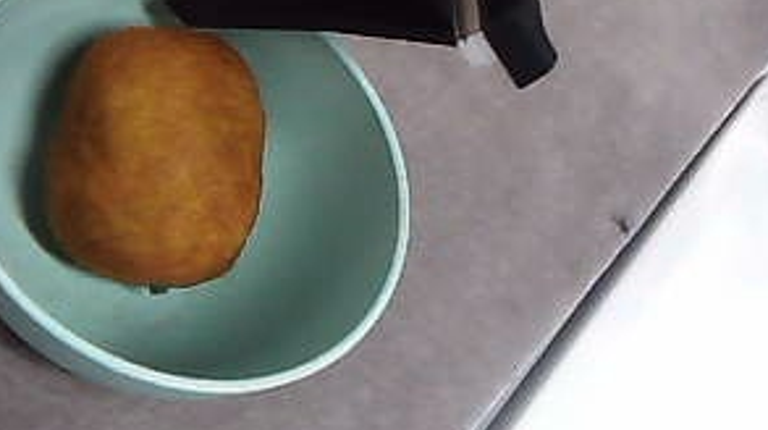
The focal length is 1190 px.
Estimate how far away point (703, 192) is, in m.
0.467
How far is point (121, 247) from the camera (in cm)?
29.9
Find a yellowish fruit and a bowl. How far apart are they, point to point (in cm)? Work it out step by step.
Yellowish fruit: pixel (155, 158), depth ≈ 29.3 cm
Bowl: pixel (328, 255), depth ≈ 33.3 cm
Gap across the image ≈ 4.5 cm
Depth gap = 33.3 - 29.3 = 4.0 cm
Straight-line distance = √(gap across the image² + depth gap²) = √(4.5² + 4.0²) = 6.0 cm
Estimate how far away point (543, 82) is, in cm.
44.4
